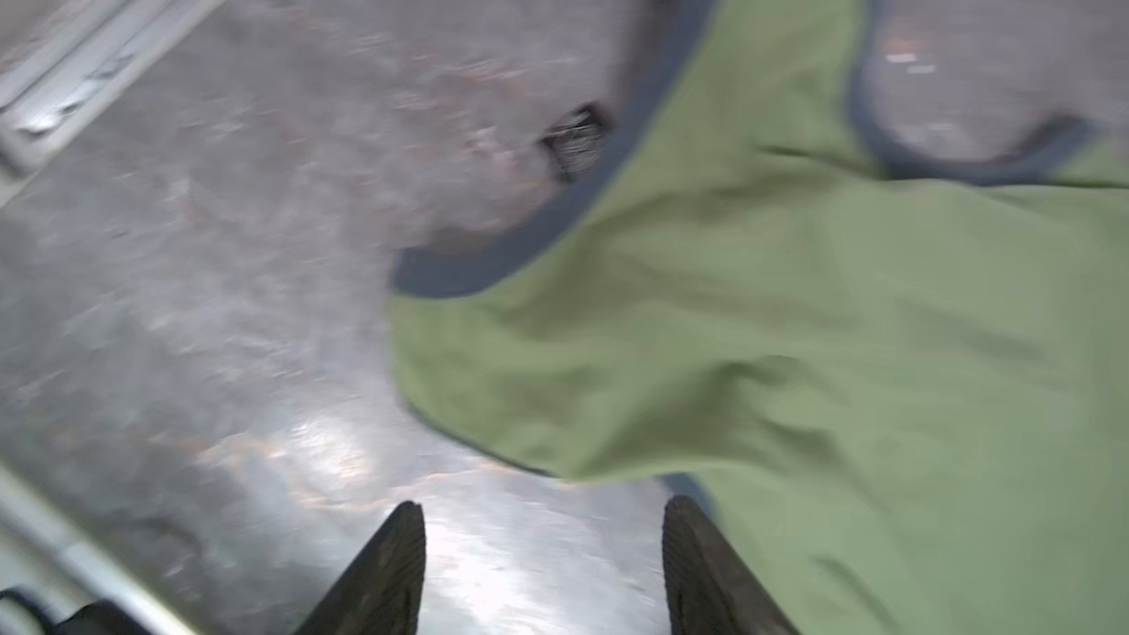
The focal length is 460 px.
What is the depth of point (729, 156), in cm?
23.7
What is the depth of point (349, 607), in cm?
6.5
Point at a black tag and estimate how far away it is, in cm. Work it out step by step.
Pixel: (571, 140)
Endpoints: (552, 160), (607, 121)
Apparent size = √((607 − 552)² + (160 − 121)²) = 67 px
Actual size ≈ 3.4 cm
Depth = focal length × actual size ÷ apparent size = 460 × 3.4 ÷ 67 = 23.3 cm
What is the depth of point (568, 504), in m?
0.22
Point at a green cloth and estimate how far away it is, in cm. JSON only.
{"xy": [907, 364], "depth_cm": 24.3}
